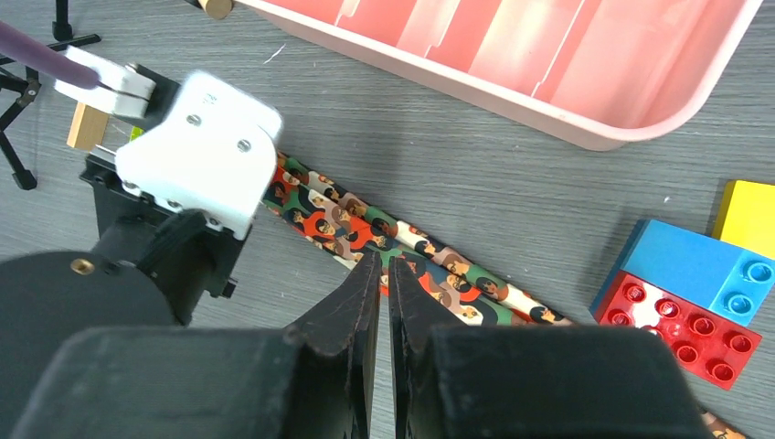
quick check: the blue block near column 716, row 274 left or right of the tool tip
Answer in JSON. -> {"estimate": "right"}
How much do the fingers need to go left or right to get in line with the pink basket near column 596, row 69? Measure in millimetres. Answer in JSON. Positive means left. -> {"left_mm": -133}
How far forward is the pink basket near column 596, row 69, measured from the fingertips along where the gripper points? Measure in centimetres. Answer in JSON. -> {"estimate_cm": 15}
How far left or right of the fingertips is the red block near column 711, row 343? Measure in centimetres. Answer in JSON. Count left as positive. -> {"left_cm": -16}
